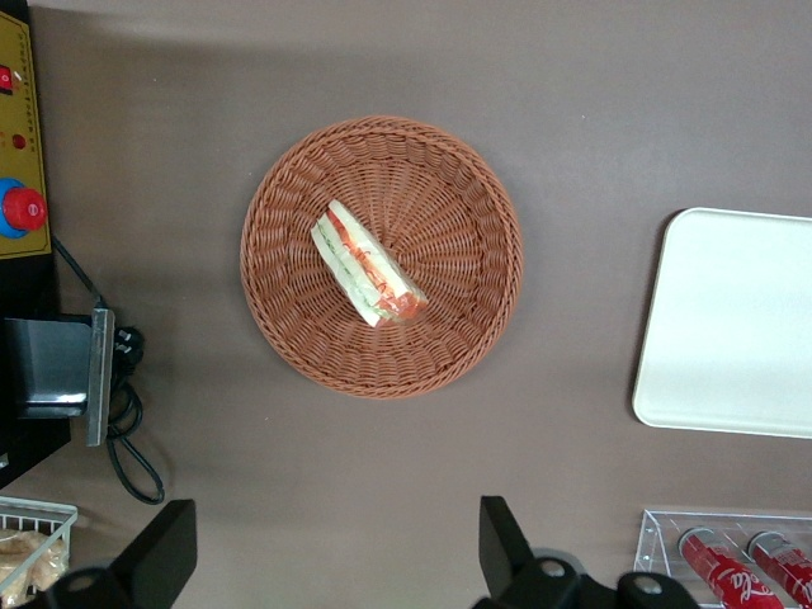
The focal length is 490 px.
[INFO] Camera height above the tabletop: 56.8 centimetres.
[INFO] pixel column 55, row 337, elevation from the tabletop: 7.2 centimetres.
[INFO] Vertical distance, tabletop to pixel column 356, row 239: 7.9 centimetres.
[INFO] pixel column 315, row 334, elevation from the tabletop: 2.0 centimetres.
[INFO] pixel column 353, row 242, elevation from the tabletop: 7.7 centimetres.
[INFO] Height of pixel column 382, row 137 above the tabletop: 4.2 centimetres.
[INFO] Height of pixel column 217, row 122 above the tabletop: 0.0 centimetres.
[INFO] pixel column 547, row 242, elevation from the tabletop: 0.0 centimetres.
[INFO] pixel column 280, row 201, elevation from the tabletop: 3.5 centimetres.
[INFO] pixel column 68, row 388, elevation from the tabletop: 6.7 centimetres.
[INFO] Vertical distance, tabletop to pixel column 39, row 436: 5.9 centimetres.
